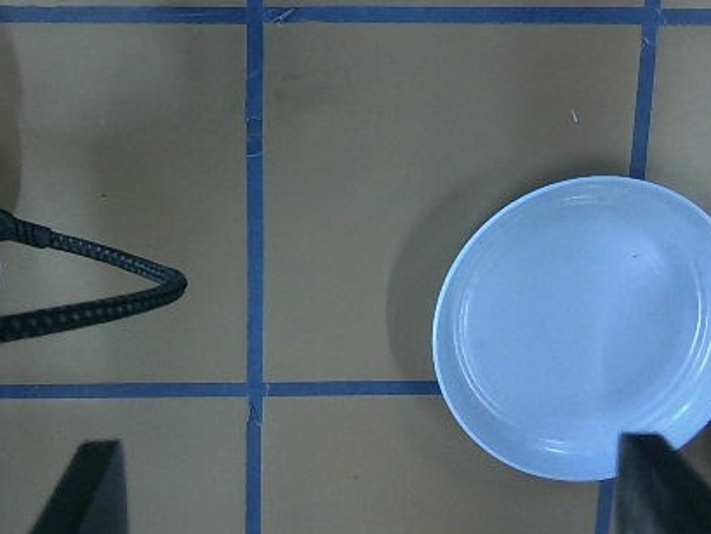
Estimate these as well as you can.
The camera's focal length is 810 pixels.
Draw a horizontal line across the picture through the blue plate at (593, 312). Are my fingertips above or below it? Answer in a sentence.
In the picture, the fingertips are below the blue plate at (593, 312).
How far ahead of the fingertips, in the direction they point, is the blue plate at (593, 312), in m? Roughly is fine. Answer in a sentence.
Depth-wise, along the approach, the blue plate at (593, 312) lies in front of the fingers by 0.35m.
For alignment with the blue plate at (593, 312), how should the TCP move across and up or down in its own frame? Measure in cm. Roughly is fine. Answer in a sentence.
The sideways and vertical offset from the gripper's axis to the blue plate at (593, 312) is 17cm to the right and 8cm down.
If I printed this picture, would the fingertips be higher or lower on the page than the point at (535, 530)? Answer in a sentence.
In the picture, the fingertips appear higher than the point at (535, 530).
